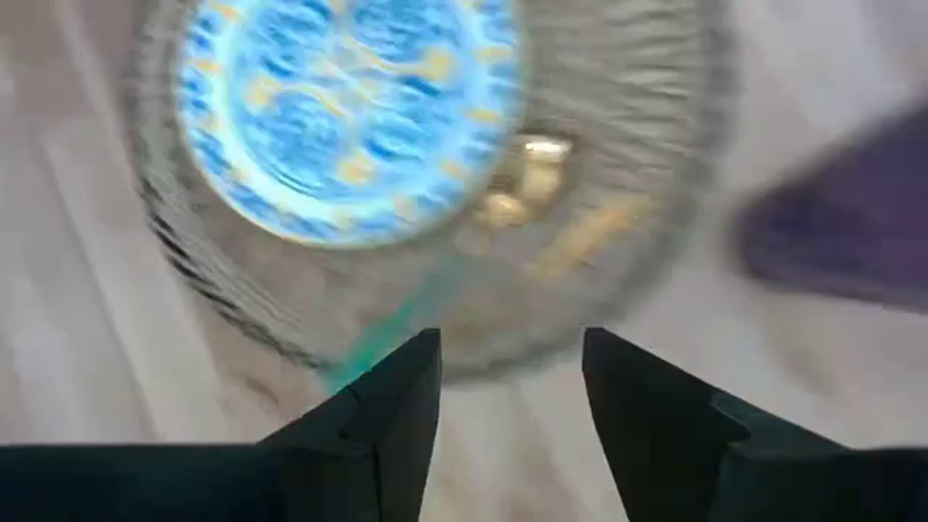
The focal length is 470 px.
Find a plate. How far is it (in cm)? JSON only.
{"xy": [350, 99], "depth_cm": 28.0}
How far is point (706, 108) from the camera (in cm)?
27.0
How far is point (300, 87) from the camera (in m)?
0.283
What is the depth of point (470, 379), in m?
0.274
